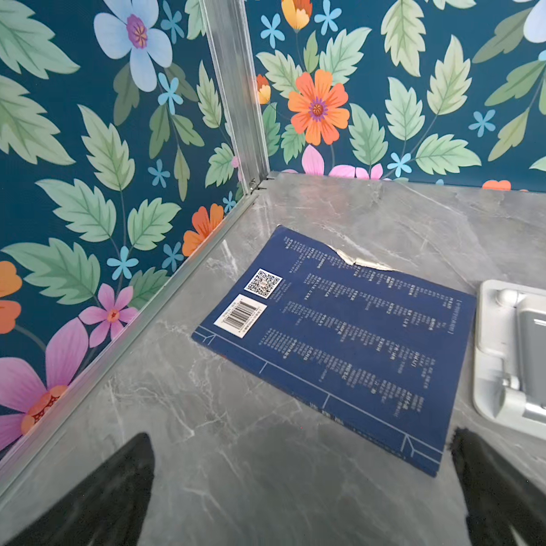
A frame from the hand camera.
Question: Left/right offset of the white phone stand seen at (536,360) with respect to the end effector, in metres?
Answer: Approximately 0.137 metres to the right.

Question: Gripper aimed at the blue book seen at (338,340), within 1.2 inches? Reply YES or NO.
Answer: NO.

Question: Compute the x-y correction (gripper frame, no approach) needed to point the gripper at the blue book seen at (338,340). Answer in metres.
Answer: Move the gripper 0.024 metres to the right and 0.050 metres down.

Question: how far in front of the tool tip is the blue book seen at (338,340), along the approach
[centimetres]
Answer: 11.7 centimetres in the pointing direction.

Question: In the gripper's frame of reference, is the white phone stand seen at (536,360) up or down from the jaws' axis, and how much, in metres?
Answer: Move 0.035 metres down.

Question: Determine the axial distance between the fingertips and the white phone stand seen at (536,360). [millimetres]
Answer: Approx. 78 millimetres.

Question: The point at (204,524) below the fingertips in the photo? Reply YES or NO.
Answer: YES.

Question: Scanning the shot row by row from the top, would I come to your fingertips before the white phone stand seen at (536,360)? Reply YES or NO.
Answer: NO.

